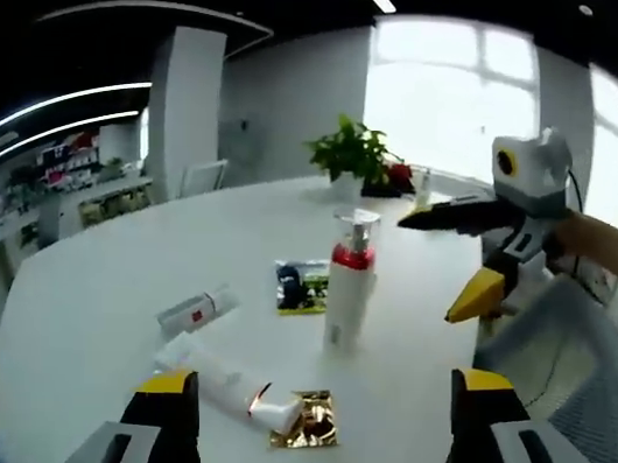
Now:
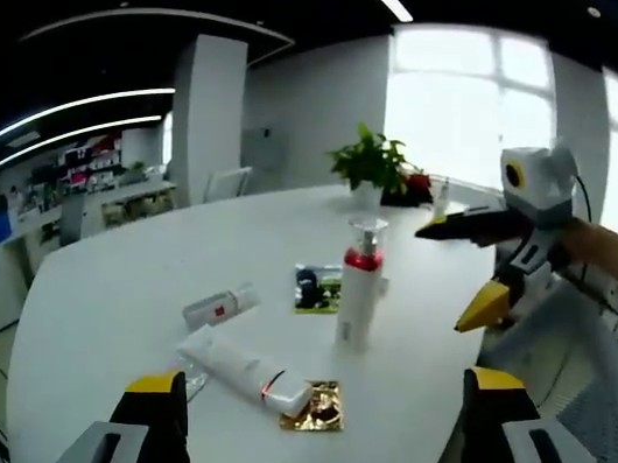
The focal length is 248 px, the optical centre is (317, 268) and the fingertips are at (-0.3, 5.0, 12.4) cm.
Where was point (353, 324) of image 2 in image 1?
[343, 327]
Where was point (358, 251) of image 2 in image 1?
[347, 247]
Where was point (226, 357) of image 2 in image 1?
[205, 370]
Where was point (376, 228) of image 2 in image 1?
[364, 221]
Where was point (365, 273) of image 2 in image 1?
[356, 272]
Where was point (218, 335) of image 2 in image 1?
[196, 344]
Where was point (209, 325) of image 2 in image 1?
[186, 333]
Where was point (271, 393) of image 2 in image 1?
[258, 410]
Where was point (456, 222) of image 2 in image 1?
[442, 211]
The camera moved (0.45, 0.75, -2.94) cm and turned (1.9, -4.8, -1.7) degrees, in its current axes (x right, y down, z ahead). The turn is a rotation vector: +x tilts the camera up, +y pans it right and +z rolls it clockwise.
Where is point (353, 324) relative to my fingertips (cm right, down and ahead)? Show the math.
In image 1: (343, 327)
Lens distortion: small
Without the rotation = (343, 327) rotated by (-1.9, 4.8, 1.7) degrees = (363, 338)
Parallax in y = 338 - 324 = 14 px
Pixels from centre = 338 - 268 = 70 px
Depth = (focal length * move down - pixels from centre * move ahead) / parallax = (248 * 0.75 - 70 * (-2.94)) / 14 = (186 - (-205.8)) / 14 = 391.8 / 14 = 28.0 cm
Right of the camera ~ 4.3 cm
Down from the camera ~ 6.5 cm
Offset = (right, down, depth) - fingertips = (4.3, 6.5, 28.0) - (-0.3, 5.0, 12.4) = (4.6, 1.5, 15.6) cm
Would closing now pinch that exact spot? no
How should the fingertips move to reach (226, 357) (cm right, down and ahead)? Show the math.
In image 1: (205, 370)
Lens distortion: too large to triangulate
Depth by eye ~ 25.8 cm
Right of the camera ~ -10.4 cm
Down from the camera ~ 10.2 cm
Offset = (right, down, depth) - fingertips = (-10.4, 10.2, 25.8) - (-0.3, 5.0, 12.4) = (-10.1, 5.2, 13.4) cm
Would closing now pinch that exact spot? no
